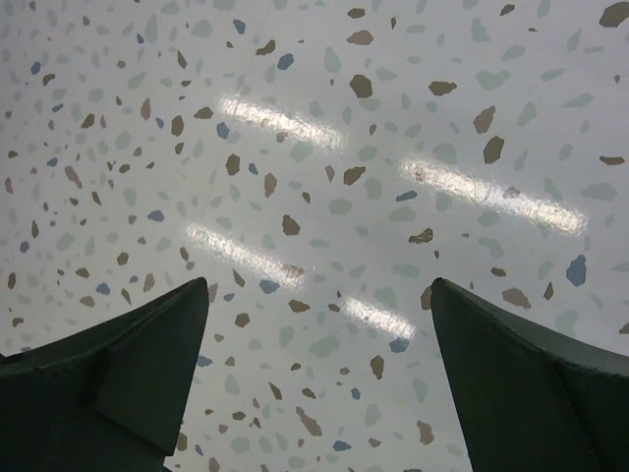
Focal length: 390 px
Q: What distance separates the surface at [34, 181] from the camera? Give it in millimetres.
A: 422 millimetres from the camera.
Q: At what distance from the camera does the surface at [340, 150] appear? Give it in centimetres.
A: Maybe 31.6 centimetres.
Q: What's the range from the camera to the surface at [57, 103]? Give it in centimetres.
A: It's 40.7 centimetres away.
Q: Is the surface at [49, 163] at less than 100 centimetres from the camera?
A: Yes.
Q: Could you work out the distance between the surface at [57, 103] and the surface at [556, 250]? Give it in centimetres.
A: About 49.3 centimetres, straight-line.
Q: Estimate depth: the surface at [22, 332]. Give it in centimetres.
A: About 44.0 centimetres.
